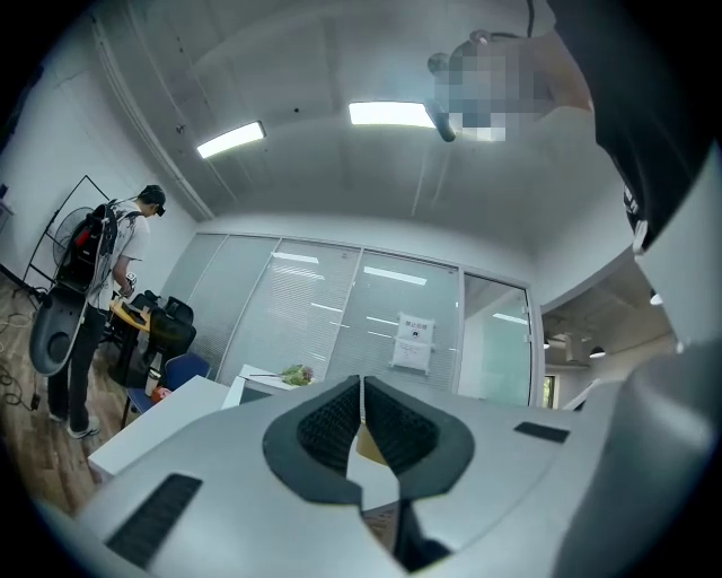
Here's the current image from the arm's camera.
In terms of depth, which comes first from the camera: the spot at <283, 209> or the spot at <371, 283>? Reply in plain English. Closer: the spot at <371, 283>
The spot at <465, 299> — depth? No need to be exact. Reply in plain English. Maybe 1.6m.
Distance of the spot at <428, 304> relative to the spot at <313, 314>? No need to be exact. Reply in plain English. They're about 1.1m apart.
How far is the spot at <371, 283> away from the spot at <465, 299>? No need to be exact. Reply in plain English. ~1.0m
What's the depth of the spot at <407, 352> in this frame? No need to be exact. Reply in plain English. It's roughly 1.3m from the lens.
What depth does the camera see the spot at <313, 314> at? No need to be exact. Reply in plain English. It's 1.6m away.
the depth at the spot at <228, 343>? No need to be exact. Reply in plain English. Roughly 1.5m from the viewpoint.
